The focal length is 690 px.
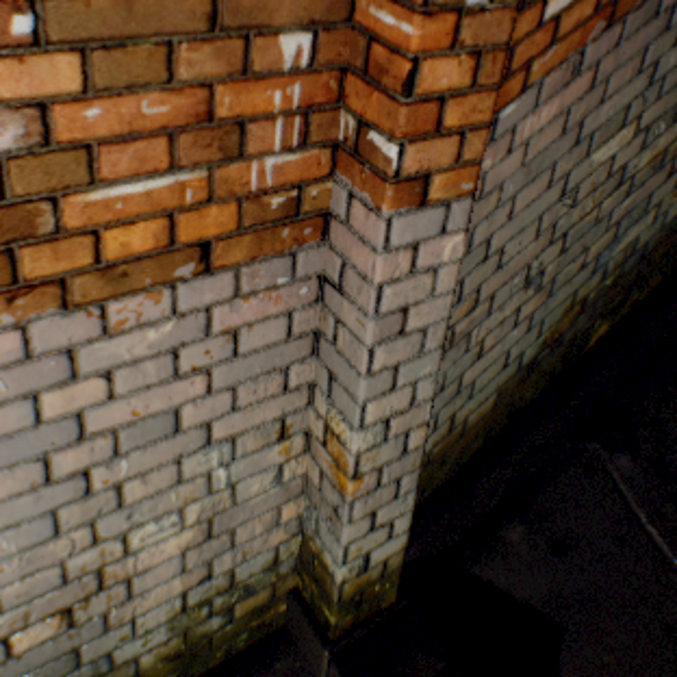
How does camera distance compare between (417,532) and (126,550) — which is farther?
(417,532)

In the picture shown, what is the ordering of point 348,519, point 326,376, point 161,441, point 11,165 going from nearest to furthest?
1. point 11,165
2. point 161,441
3. point 326,376
4. point 348,519

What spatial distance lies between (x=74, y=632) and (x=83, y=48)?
1.60m

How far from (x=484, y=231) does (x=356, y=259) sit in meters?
0.63

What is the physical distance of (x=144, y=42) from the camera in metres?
1.15

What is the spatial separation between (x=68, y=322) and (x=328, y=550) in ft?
3.86

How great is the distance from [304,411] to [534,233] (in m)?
0.94

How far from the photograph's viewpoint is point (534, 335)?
8.60 ft

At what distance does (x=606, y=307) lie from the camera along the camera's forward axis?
9.30 ft

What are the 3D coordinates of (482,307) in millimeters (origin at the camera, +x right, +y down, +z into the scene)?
(478, -123, 2319)

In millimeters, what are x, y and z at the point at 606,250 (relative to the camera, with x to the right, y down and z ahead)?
(1005, -347, 2588)

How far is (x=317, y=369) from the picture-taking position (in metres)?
1.98

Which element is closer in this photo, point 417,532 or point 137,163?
point 137,163

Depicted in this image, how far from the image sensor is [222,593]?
237 cm

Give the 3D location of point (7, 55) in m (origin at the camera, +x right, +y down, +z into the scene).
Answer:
(-0.53, -0.46, 1.05)

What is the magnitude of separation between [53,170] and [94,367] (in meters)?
0.50

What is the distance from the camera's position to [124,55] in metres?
1.15

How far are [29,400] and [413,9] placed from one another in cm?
112

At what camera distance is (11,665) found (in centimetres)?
199

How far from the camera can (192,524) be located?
2.08 m

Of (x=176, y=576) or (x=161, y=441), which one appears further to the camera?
(x=176, y=576)

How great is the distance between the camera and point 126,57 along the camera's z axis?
116 cm

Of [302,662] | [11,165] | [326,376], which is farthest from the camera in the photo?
[302,662]
